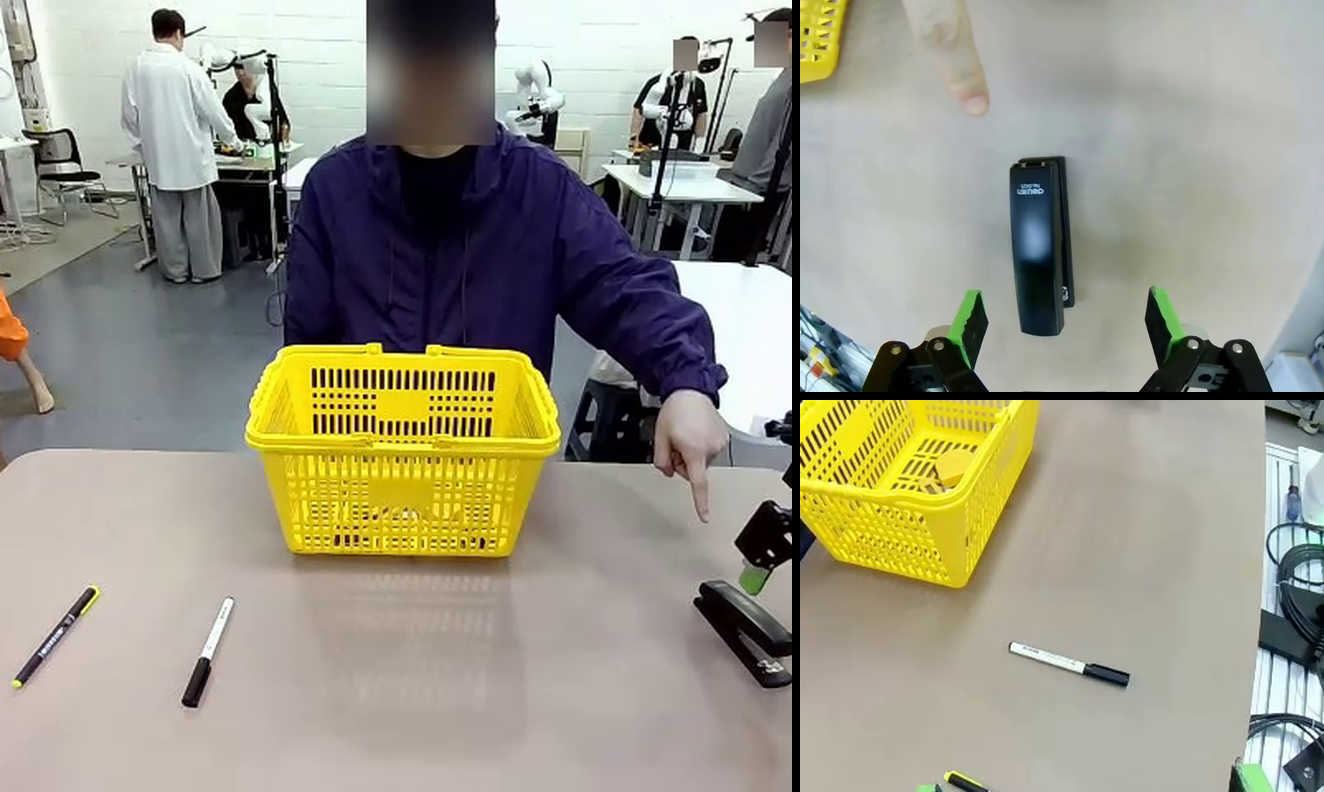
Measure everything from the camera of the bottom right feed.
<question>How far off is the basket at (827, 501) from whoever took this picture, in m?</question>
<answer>0.477m or so.</answer>
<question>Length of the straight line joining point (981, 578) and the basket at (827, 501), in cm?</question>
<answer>I'd say 21.4cm.</answer>
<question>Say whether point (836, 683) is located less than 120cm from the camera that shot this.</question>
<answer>Yes.</answer>
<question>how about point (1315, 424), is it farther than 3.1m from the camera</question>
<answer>No.</answer>
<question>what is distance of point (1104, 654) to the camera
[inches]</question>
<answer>The camera is 22.2in from point (1104, 654).</answer>
